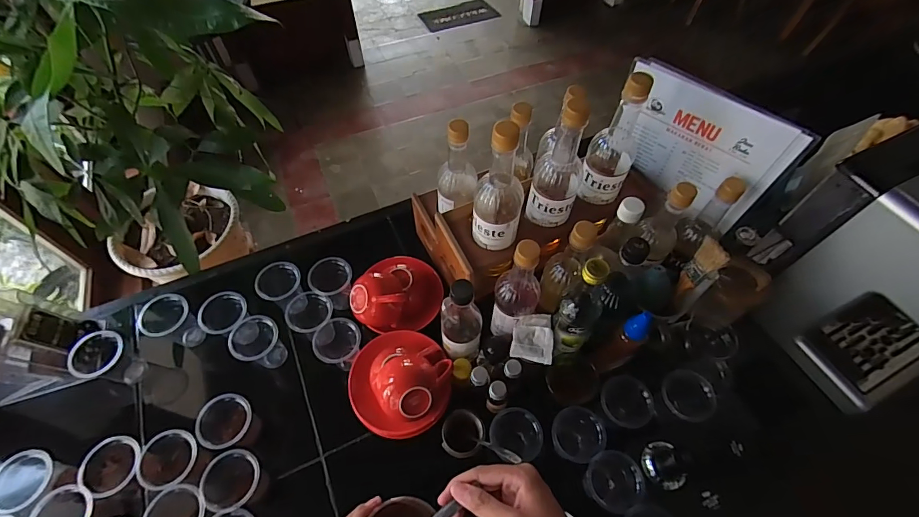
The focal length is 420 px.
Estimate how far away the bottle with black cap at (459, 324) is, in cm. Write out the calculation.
Endpoints: (460, 279), (462, 357)
Physical size ≈ 11.7 cm
Size in pixels = sqrt((462 - 460)^2 + (357 - 279)^2) = 78 px
Distance = focal length * physical size / size in pixels = 420 * 11.7 / 78 = 63.0 cm
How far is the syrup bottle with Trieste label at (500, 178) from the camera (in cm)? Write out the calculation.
Endpoints: (513, 122), (488, 250)
Physical size ≈ 17.0 cm
Size in pixels = sqrt((513 - 488)^2 + (250 - 122)^2) = 130 px
Distance = focal length * physical size / size in pixels = 420 * 17.0 / 130 = 54.9 cm
